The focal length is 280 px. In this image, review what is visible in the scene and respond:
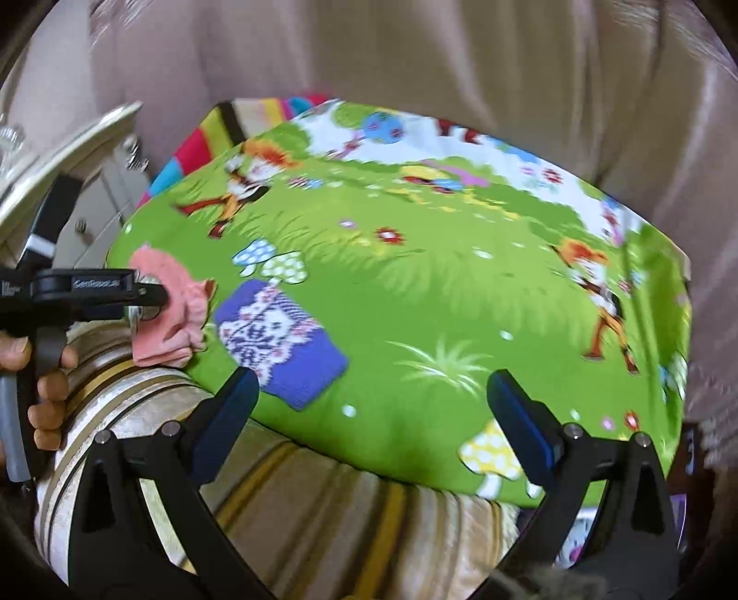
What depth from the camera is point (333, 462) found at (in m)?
0.178

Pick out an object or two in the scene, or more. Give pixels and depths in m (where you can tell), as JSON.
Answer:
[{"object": "purple box", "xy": [580, 540]}, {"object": "pink pouch", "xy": [179, 313], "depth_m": 0.212}, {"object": "striped gold blanket", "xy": [333, 520], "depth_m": 0.121}, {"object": "blue knit", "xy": [282, 337], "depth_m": 0.233}]

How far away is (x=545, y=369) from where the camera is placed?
0.817 ft

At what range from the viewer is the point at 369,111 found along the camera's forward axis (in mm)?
569

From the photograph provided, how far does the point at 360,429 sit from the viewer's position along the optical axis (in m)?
0.208

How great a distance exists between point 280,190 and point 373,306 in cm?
26.9

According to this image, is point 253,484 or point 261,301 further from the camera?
point 261,301

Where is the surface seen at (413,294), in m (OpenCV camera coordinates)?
(0.043, 0.008, 0.302)

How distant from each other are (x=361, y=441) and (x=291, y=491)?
0.078 m

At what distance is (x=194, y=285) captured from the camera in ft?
0.823

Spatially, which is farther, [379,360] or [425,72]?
[425,72]

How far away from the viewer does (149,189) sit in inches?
12.23

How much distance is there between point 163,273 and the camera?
8.64 inches

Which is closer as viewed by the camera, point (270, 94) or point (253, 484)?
point (253, 484)

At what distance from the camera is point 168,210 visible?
328mm

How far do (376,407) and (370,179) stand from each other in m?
0.373

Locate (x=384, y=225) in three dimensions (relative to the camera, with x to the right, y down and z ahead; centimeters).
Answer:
(1.5, -8.3, 37.7)

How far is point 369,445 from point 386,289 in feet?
0.531
